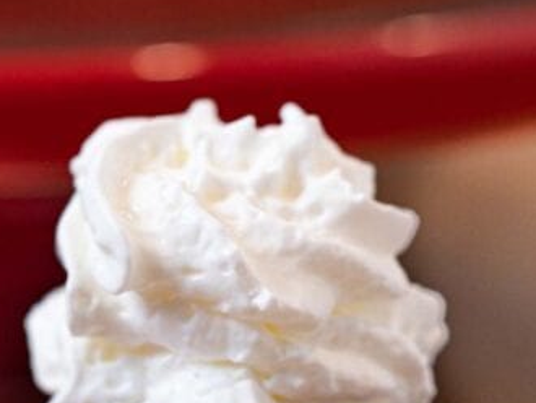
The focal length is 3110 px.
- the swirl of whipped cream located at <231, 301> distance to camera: 0.357 metres.
